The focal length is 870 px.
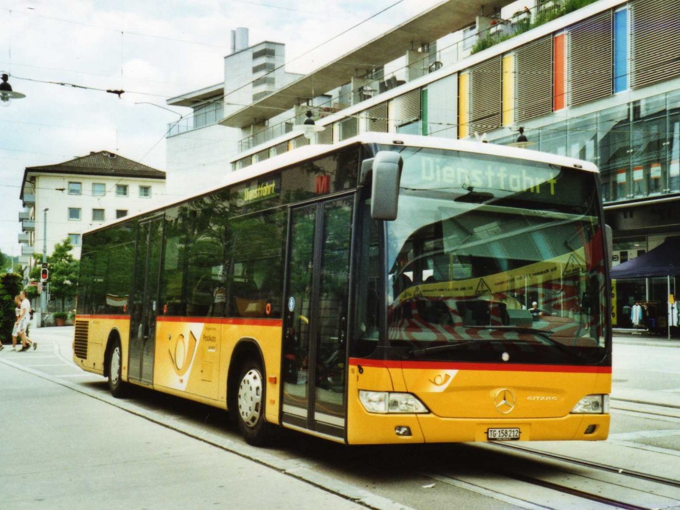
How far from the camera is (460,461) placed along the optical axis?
7909mm

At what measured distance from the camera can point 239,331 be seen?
9.12 m

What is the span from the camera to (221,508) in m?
5.95

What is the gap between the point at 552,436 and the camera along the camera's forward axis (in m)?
7.08

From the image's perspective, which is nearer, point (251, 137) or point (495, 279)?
point (495, 279)

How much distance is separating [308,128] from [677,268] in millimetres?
13634

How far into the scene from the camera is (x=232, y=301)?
9.44m

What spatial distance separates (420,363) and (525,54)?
94.5ft

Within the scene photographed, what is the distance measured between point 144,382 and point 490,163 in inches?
273

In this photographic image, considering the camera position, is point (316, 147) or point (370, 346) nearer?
point (370, 346)

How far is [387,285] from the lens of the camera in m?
6.73

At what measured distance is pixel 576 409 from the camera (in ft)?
23.6

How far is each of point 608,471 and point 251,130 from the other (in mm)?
53643

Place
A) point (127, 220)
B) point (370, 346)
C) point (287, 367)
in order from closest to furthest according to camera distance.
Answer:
1. point (370, 346)
2. point (287, 367)
3. point (127, 220)

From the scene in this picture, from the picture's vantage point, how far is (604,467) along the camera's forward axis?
24.6 ft

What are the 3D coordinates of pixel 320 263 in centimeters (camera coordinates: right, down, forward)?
(-17, 7, 763)

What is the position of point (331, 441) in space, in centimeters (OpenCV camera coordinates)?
(-9, 199, 926)

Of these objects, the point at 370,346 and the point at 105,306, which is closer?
the point at 370,346

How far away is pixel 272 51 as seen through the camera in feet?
237

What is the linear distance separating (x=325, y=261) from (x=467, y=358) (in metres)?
1.56

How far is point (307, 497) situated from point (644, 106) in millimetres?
24994

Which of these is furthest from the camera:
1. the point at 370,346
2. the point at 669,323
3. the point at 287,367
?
the point at 669,323

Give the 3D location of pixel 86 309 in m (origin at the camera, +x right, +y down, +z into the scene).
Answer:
(-4.66, 1.00, 15.99)
